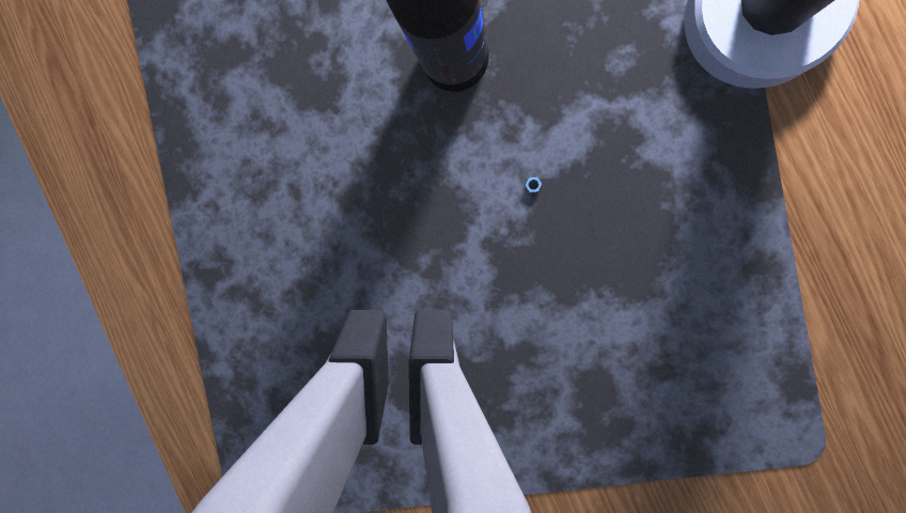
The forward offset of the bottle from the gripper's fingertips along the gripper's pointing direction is 154 millimetres.
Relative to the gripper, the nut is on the right.
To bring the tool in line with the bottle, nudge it right.
